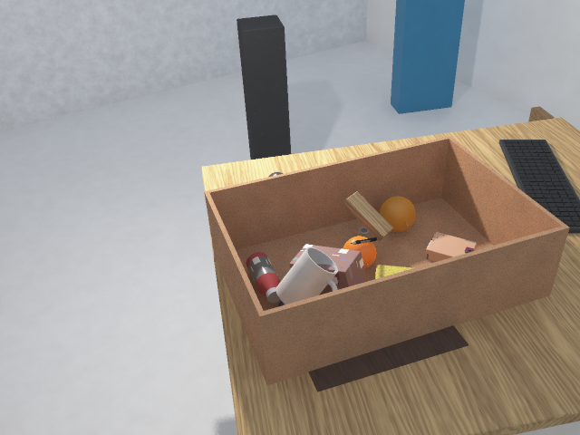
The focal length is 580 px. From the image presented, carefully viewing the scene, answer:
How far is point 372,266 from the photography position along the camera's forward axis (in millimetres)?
1258

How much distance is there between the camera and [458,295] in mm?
1063

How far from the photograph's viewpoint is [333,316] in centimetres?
97.8

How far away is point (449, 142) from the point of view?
136.8 centimetres

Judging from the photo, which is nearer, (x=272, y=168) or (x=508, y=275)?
(x=508, y=275)

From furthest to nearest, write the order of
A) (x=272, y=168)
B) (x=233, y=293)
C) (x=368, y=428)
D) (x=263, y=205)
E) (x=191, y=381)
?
(x=191, y=381) > (x=272, y=168) > (x=263, y=205) > (x=233, y=293) > (x=368, y=428)

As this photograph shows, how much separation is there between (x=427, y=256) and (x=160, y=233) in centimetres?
183.3

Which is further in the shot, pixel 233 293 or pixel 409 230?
pixel 409 230

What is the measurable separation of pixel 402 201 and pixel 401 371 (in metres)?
0.42

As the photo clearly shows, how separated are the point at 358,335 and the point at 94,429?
130.7 cm

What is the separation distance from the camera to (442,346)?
106.6cm

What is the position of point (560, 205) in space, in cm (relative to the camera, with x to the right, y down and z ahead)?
(65.0, -2.9, 138.8)

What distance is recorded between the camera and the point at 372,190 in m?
1.38

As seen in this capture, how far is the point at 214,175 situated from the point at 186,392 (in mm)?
874

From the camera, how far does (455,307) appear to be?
1.08 m

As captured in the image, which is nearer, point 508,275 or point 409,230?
point 508,275

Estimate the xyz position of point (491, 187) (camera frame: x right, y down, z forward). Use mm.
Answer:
(437, -66, 1252)

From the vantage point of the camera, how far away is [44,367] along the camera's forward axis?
7.146ft

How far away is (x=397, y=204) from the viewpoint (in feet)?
4.29

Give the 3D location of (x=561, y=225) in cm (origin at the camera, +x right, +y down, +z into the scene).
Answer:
(50.4, 1.4, 107.4)

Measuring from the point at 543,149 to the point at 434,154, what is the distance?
431mm

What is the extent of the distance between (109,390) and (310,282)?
52.20 inches

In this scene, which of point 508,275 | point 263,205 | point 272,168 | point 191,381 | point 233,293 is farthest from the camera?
point 191,381
